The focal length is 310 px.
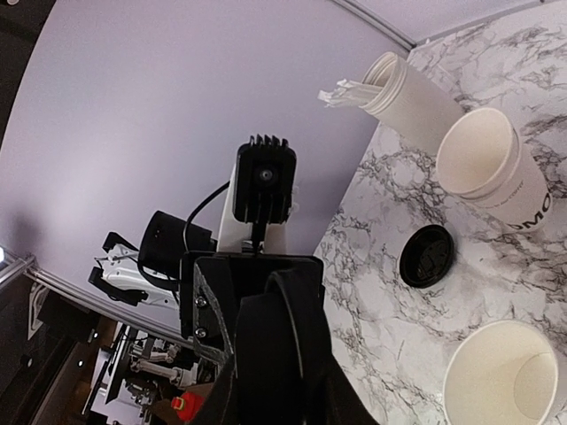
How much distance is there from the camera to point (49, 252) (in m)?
0.687

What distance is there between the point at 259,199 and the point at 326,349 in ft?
0.401

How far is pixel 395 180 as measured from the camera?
55.0 cm

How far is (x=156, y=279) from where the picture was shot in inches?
14.50

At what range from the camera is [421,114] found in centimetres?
40.0

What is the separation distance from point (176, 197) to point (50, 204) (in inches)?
14.26

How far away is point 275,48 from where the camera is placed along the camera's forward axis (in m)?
0.680

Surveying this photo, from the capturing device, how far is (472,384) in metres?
0.174

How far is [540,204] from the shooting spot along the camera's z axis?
21.7cm

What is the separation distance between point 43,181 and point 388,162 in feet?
2.782

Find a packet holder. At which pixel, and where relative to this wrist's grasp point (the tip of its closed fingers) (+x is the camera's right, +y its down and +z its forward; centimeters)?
(403, 93), offset (17.8, -21.6, 29.0)

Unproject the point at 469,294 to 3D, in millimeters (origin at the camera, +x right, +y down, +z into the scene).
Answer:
(225, 98, 297)

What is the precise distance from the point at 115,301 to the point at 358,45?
0.966m

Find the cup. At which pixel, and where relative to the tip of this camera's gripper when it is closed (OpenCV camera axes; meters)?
(505,376), offset (0.198, 0.093, 0.092)

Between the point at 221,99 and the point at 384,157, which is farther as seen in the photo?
the point at 221,99

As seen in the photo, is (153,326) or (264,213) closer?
(264,213)

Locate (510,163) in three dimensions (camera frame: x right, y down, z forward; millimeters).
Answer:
(182, -36, 187)

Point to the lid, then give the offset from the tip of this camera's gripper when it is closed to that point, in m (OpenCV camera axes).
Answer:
(427, 257), offset (0.207, 0.013, 0.289)

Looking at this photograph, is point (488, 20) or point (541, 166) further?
point (488, 20)

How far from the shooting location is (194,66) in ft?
2.162
